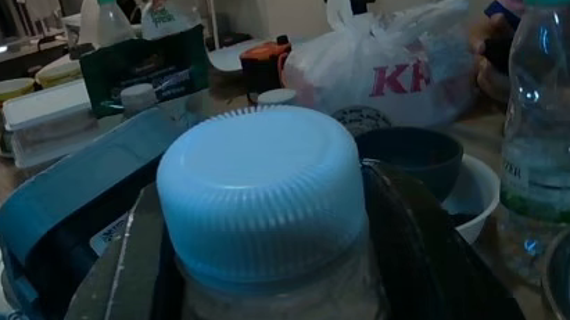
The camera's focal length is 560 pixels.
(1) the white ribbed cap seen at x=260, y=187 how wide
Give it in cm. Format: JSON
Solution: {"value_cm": 2.6}
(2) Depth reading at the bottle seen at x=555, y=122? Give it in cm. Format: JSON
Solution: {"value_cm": 36.3}
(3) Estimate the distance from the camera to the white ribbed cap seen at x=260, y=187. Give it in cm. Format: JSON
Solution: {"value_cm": 6.9}
